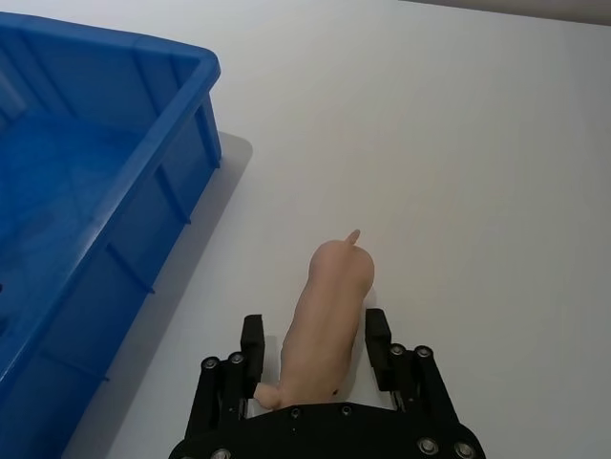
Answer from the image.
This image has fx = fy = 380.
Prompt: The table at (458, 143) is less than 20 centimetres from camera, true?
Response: no

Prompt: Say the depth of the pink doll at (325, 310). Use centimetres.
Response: 16.0 centimetres

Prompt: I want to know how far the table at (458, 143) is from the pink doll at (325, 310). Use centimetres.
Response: 17.5 centimetres

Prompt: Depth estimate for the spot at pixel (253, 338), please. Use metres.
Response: 0.159 metres

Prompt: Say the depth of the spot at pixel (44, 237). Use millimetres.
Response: 221 millimetres

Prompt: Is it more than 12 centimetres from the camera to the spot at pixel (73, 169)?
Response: yes

